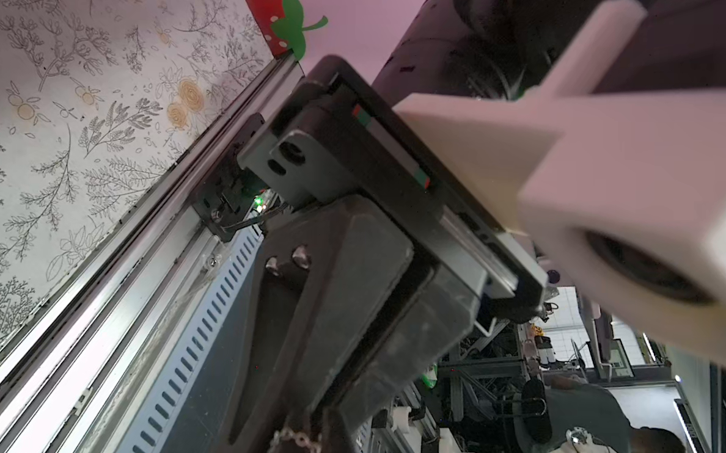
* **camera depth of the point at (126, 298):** 34.5 centimetres
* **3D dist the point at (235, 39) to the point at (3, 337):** 45.1 centimetres
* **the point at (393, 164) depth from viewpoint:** 10.3 centimetres
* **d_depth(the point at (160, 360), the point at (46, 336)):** 7.8 centimetres
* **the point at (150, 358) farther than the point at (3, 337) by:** 9.5 centimetres
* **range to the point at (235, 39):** 56.6 centimetres
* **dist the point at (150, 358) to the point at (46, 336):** 8.8 centimetres
